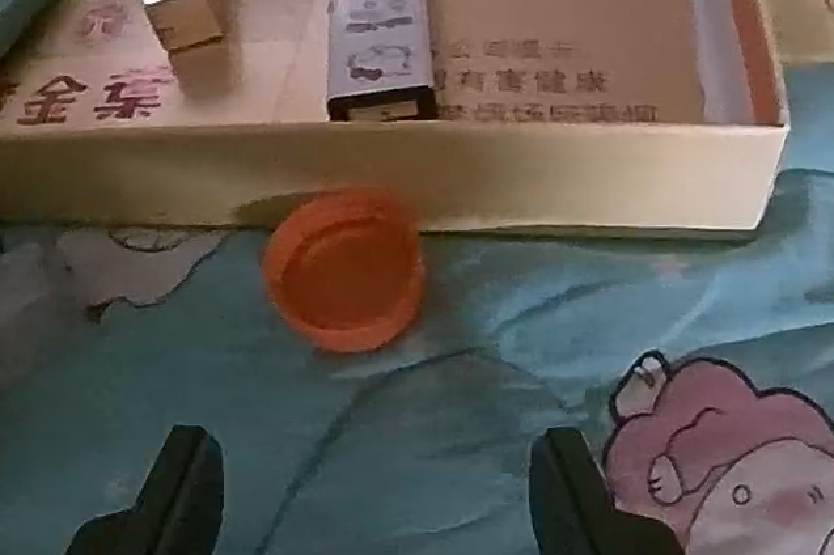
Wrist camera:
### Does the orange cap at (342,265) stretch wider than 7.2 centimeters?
no

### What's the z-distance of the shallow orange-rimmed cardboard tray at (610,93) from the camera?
18.3 centimeters

